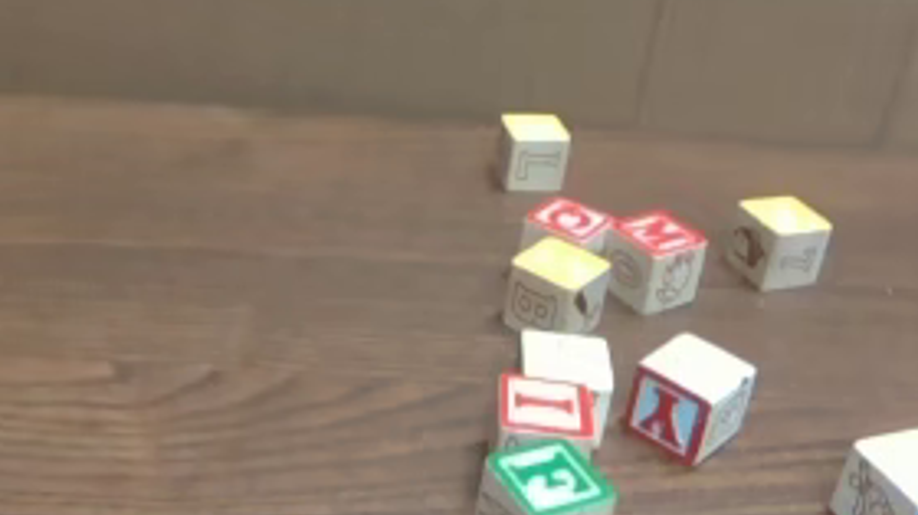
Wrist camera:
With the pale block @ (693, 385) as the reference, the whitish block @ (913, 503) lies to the right in the picture.
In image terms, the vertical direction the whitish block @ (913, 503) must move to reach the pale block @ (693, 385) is up.
